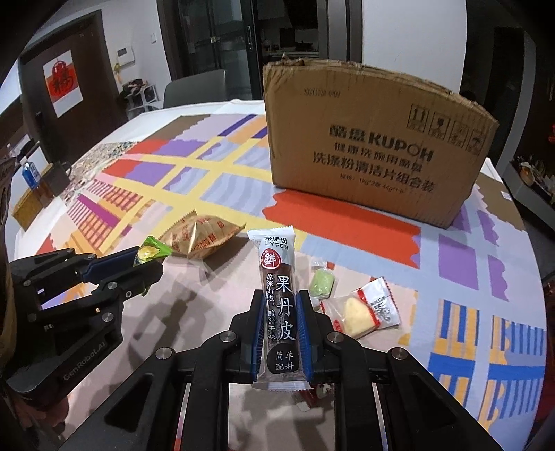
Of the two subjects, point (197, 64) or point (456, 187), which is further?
point (197, 64)

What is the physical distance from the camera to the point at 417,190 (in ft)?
0.62

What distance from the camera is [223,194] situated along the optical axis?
0.902 ft

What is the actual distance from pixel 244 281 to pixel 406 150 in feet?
0.65

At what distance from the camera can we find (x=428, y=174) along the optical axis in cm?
17.0

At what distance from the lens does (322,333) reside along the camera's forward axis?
0.08 m

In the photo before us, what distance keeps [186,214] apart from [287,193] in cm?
12.7

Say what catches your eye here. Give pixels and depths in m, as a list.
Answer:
- long dark fruit-leather bar [279,298]: 0.105 m
- open cardboard box [368,146]: 0.179 m
- green candy packet [153,250]: 0.143 m
- yellow wedge [364,309]: 0.158 m
- patterned tablecloth [208,180]: 0.300 m
- red wrapper [314,396]: 0.117 m

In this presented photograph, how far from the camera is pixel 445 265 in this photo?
0.18 meters

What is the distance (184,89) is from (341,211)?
0.94 metres

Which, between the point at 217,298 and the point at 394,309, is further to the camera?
the point at 217,298

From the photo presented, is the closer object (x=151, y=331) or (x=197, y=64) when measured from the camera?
(x=151, y=331)

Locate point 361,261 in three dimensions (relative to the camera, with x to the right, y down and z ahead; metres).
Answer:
(0.079, 0.022, 0.199)

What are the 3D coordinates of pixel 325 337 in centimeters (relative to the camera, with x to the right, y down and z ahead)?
(1.7, 3.8, 7.5)

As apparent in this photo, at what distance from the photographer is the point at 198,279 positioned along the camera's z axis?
0.20 metres

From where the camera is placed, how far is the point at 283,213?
0.24 metres

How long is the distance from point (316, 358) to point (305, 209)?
19.7 centimetres

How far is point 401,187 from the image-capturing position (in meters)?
0.20
